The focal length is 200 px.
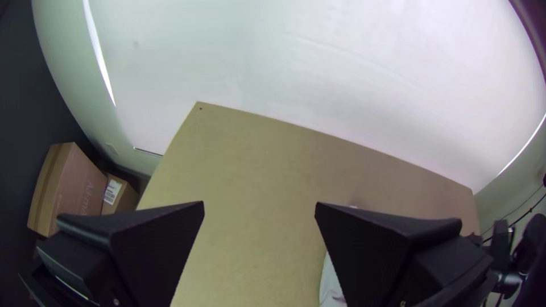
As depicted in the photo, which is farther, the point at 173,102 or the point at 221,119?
the point at 173,102

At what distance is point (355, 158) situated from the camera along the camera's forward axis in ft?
1.567

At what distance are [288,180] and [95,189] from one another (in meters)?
1.098

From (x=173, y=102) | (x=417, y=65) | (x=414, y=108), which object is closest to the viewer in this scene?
(x=417, y=65)

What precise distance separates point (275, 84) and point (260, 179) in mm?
231

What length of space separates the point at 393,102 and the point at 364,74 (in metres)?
0.117

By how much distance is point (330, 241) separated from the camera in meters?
0.088

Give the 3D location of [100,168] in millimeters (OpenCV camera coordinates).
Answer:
(-1203, 96, 1112)

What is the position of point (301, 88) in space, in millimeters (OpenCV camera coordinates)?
(97, -162, 447)

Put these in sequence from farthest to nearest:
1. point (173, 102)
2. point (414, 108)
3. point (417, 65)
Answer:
point (173, 102), point (414, 108), point (417, 65)

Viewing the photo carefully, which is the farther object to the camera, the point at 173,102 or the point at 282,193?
the point at 173,102

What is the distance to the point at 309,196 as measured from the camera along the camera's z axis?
400mm

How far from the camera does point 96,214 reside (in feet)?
2.648

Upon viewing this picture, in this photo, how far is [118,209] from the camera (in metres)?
0.921

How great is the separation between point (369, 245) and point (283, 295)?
1.016 ft

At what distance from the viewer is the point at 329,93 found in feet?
1.446

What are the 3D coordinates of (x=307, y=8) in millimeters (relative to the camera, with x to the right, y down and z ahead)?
(91, -283, 292)

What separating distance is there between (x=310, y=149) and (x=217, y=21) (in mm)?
370

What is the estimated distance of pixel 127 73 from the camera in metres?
0.487

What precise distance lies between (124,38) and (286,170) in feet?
1.893

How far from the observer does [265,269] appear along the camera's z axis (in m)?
0.307

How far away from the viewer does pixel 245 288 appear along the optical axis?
0.282 m

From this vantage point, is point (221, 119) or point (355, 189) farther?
point (221, 119)
